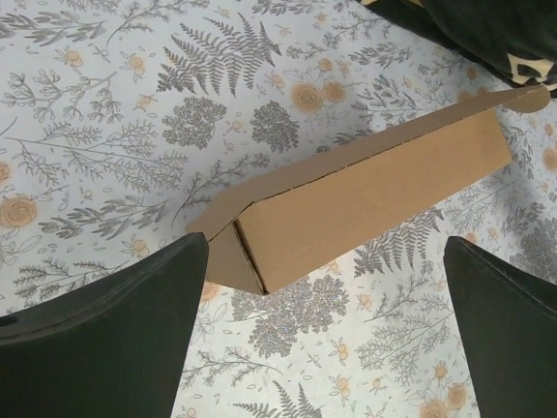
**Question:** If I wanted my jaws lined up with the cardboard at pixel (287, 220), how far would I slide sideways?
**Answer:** Left: 2.8 cm.

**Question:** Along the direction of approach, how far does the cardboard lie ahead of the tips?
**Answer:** 7.6 cm.

